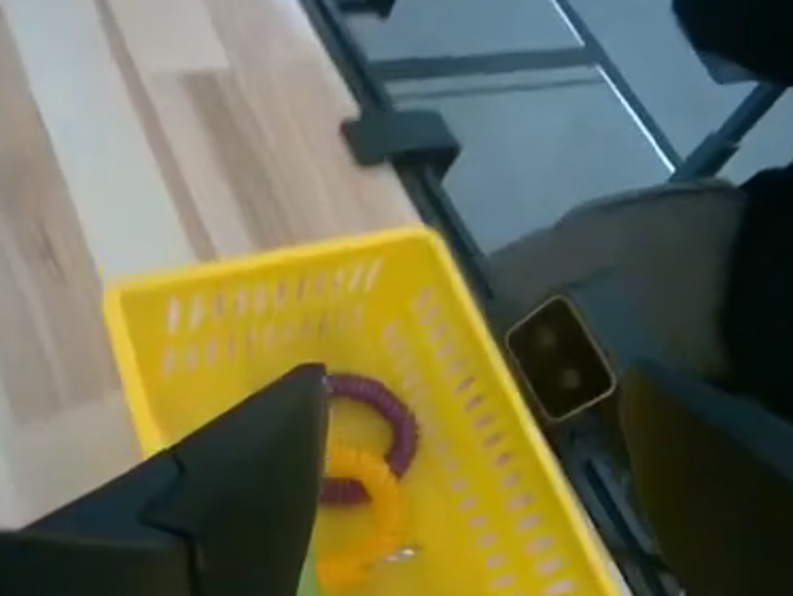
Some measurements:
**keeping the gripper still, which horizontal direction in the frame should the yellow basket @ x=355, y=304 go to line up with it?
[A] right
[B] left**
A

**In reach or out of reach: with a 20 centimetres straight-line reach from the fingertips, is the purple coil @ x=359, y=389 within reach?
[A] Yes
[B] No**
A

